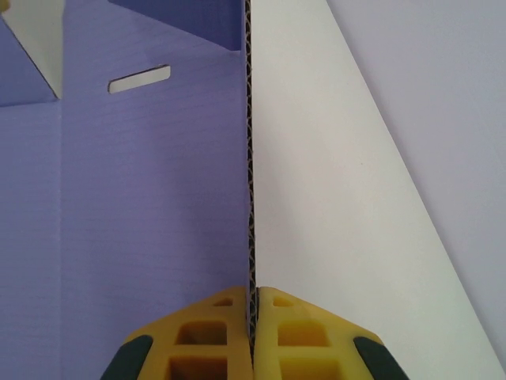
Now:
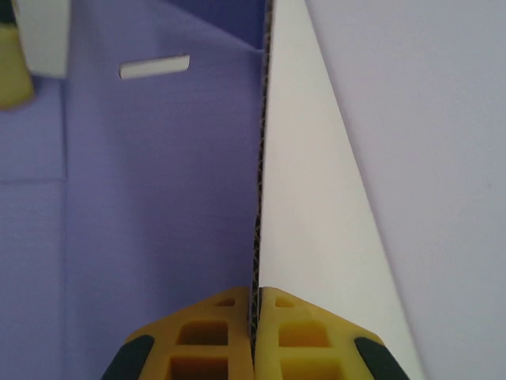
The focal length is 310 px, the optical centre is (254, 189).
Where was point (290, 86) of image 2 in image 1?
[308, 60]
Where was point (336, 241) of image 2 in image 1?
[377, 216]
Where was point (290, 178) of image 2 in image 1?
[318, 152]
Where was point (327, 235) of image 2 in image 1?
[366, 210]
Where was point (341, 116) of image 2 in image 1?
[369, 87]
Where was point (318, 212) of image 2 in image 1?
[353, 186]
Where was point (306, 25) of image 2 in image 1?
out of view
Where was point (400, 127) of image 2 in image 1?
[436, 85]
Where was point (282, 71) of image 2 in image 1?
[298, 46]
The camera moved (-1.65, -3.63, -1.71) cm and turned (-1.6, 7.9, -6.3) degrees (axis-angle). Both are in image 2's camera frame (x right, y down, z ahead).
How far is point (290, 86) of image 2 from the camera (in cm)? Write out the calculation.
Same point in image 1: (308, 60)
Lens distortion: small
Corrected for the turn = (308, 60) rotated by (1.6, -7.9, 6.3) degrees = (279, 56)
Disparity in y = 56 - 86 = -30 px
Pixels from centre = 56 - 189 = -133 px
Depth = (focal length * move down - pixels from centre * move ahead) / disparity = (310 * (-3.63) - (-133) * (-1.71)) / (-30) = (-1125.3 - 227.43) / (-30) = -1352.73 / (-30) = 45.1 cm
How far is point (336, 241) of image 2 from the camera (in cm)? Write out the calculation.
Same point in image 1: (377, 216)
Lens distortion: small
Corrected for the turn = (377, 216) rotated by (1.6, -7.9, 6.3) degrees = (327, 217)
Disparity in y = 217 - 241 = -24 px
Pixels from centre = 217 - 189 = 28 px
Depth = (focal length * move down - pixels from centre * move ahead) / disparity = (310 * (-3.63) - 28 * (-1.71)) / (-24) = (-1125.3 - (-47.88)) / (-24) = -1077.42 / (-24) = 44.9 cm
